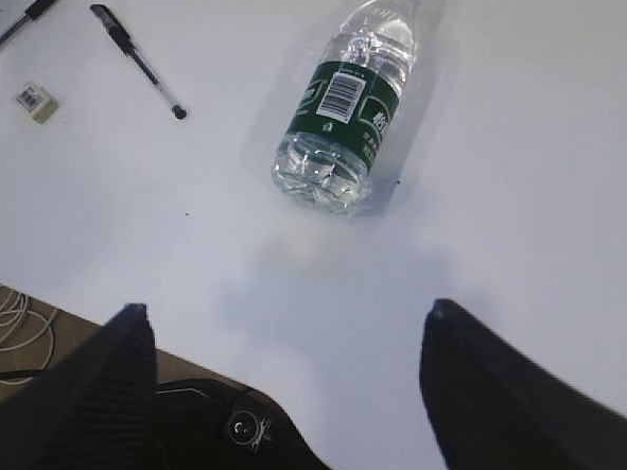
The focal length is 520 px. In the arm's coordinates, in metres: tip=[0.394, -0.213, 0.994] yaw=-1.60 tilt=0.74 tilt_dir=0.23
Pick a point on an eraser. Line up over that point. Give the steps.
Eraser: pixel (37, 100)
Going straight down, the gripper lands at: (357, 340)
Gap right in the picture ≈ -0.255 m
Gap up in the picture ≈ 0.200 m
Picture right, in the arm's axes = (cos(yaw), sin(yaw)) = (cos(-1.60), sin(-1.60)) = (-0.029, -1.000)
Picture up, in the arm's axes = (-sin(yaw), cos(yaw)) = (1.000, -0.029)
Move = gap right × picture right + gap up × picture up = -0.255 × (-0.029, -1.000) + 0.200 × (1.000, -0.029) = (0.207, 0.249) m
New position = tip + move = (0.394, -0.213) + (0.207, 0.249) = (0.601, 0.036) m
Distance to move = √(0.207² + 0.249²) = 0.324 m
Lined up before the move (within 0.02 m)? 0.324 ≥ 0.02, so no
